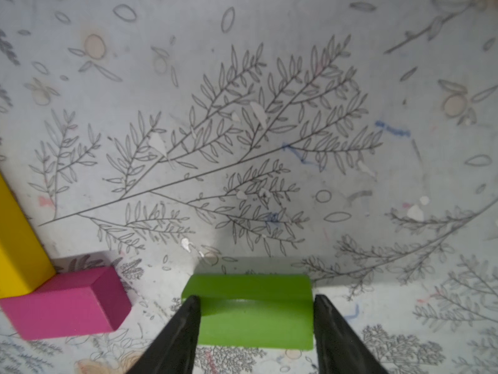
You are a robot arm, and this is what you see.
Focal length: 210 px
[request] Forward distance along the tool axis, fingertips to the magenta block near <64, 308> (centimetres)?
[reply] Roughly 0.6 cm ahead of the tips.
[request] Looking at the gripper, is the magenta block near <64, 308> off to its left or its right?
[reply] Left, that's it.
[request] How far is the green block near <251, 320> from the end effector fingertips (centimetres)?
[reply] approx 0.7 cm
